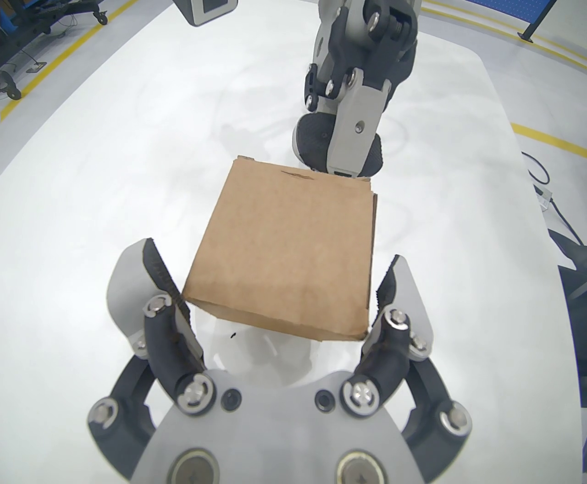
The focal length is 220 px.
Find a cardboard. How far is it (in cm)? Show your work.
Location: (284, 254)
Edge pixels: (204, 234), (370, 264)
Size in the image = √((370 − 204)² + (264 − 234)²) = 169 px
Real size ≈ 7.9 cm
Distance = focal length × real size ÷ size in the image = 220 × 7.9 ÷ 169 = 10.3 cm
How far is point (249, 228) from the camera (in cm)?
10.5
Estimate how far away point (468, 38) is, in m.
1.714
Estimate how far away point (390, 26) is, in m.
0.088
